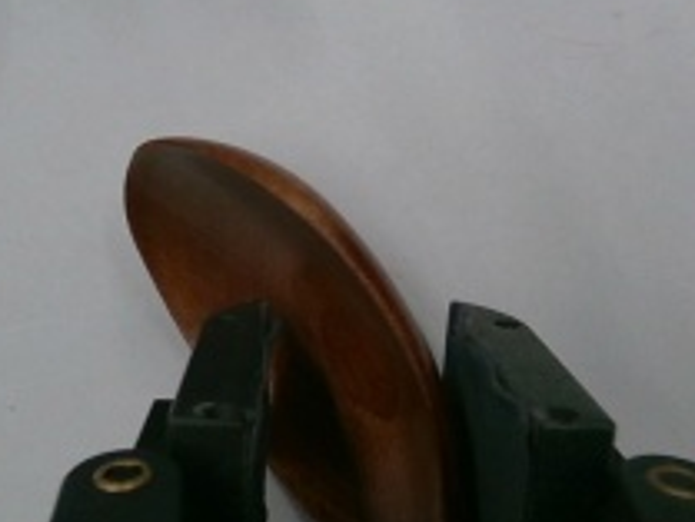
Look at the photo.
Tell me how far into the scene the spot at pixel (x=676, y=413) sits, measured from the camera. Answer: 11.3 centimeters
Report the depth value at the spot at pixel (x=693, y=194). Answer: 13.0 centimeters
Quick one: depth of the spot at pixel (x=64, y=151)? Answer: 13.2 centimeters
